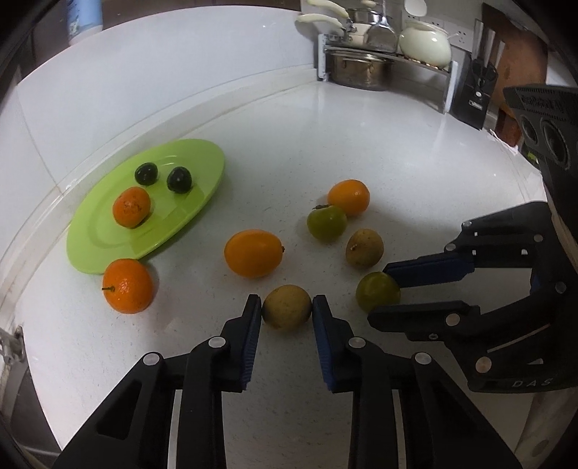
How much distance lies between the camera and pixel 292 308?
0.364 ft

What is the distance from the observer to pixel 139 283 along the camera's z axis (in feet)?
0.40

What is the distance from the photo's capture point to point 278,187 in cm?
21.1

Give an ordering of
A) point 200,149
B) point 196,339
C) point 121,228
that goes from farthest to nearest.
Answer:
point 200,149
point 121,228
point 196,339

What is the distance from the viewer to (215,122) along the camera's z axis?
34.7 centimetres

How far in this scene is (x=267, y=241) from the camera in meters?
0.14

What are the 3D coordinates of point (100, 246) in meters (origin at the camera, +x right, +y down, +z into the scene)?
(-0.185, 0.002, 0.164)

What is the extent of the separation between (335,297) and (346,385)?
7.7 centimetres

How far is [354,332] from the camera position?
4.80 inches

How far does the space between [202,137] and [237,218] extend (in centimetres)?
21.4

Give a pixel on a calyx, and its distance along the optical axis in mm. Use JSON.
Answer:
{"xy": [322, 207], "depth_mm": 158}

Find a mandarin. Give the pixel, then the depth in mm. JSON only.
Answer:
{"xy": [131, 207], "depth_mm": 163}

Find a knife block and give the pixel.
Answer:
[477,97]

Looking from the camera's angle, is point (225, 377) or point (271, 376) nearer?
point (225, 377)

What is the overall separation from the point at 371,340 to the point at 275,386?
0.206 feet

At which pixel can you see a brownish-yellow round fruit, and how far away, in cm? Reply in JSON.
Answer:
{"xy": [287, 307], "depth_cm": 11.1}

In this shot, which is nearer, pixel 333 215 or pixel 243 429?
pixel 243 429

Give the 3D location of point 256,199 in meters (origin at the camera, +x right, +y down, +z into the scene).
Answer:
(-0.028, -0.042, 0.201)

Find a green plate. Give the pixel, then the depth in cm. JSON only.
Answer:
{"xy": [108, 249], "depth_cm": 16.0}

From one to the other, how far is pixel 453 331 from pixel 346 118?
36.9cm

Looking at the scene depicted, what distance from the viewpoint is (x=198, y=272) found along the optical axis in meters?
0.15

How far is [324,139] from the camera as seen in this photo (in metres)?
0.27
